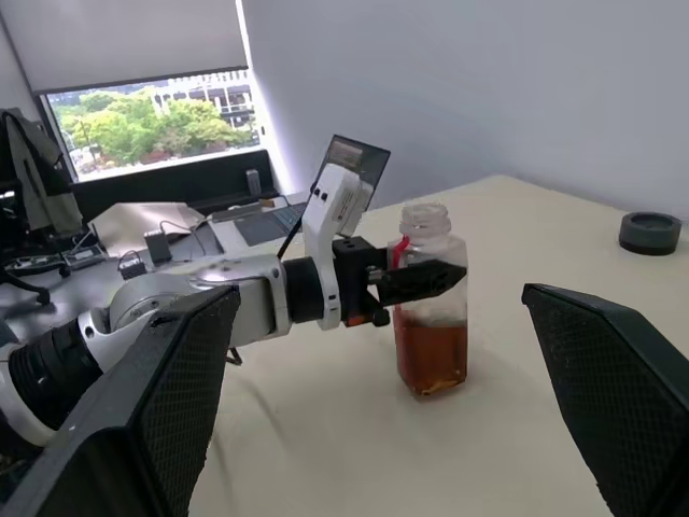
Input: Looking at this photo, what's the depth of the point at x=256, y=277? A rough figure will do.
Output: 30 cm from the camera.
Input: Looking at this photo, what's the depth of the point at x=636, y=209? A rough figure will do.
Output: 67 cm from the camera.
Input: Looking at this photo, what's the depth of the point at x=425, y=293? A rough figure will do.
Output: 33 cm from the camera.
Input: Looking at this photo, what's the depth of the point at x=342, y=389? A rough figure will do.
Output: 39 cm from the camera.
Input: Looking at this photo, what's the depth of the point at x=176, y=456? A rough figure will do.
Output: 7 cm from the camera.
